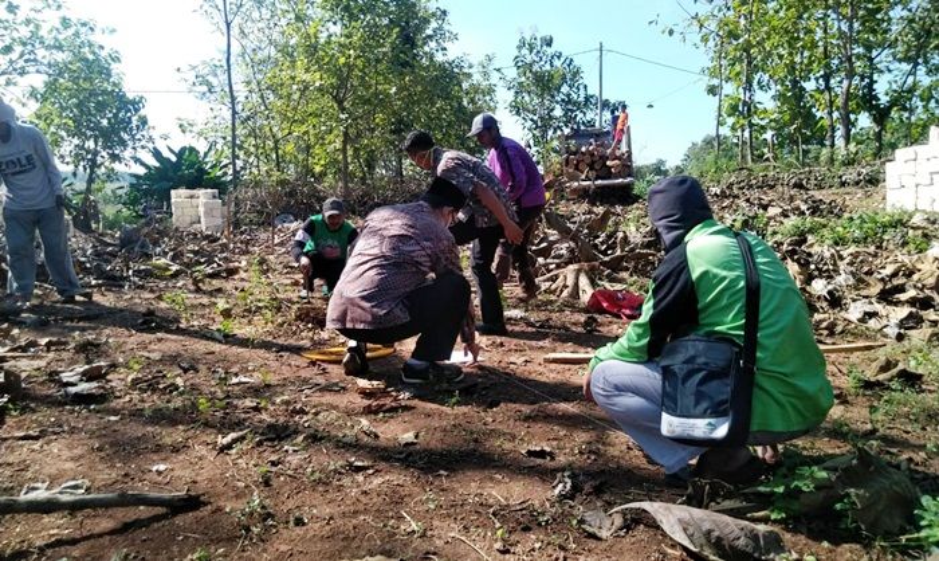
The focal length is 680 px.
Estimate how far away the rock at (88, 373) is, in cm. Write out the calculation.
Edge pixels: (57, 378), (112, 366)
Real size: about 32.9 cm
Apparent size = sqrt((112 - 57)^2 + (378 - 366)^2) = 56 px
Distance = focal length * real size / apparent size = 680 * 32.9 / 56 = 399.5 cm
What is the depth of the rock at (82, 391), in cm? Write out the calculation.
Edge pixels: (63, 394), (108, 391)
Real size: about 24.8 cm
Apparent size = sqrt((108 - 63)^2 + (394 - 391)^2) = 45 px
Distance = focal length * real size / apparent size = 680 * 24.8 / 45 = 374.8 cm
